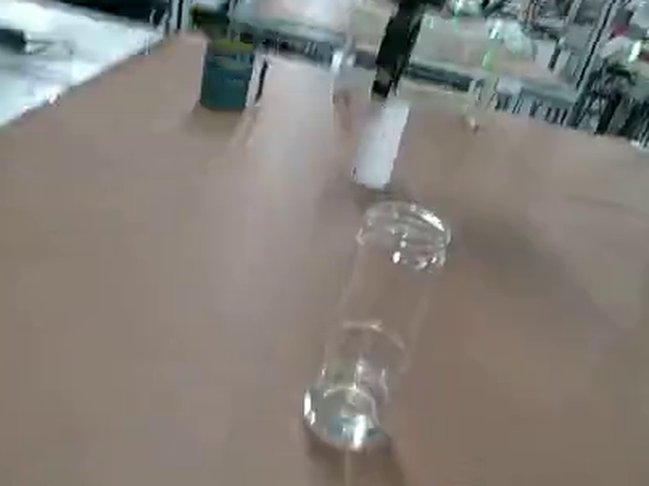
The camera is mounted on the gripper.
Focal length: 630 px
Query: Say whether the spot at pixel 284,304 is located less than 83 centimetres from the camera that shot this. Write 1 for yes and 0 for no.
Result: 1
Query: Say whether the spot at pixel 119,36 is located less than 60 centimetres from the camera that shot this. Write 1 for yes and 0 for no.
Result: 0
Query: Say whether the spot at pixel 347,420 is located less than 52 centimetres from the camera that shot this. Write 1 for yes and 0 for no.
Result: 1
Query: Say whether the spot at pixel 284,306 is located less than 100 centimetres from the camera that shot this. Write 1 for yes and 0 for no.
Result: 1
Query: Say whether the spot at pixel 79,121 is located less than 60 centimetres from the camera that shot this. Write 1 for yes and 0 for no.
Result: 0
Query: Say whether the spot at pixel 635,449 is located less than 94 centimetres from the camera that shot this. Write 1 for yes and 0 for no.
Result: 1
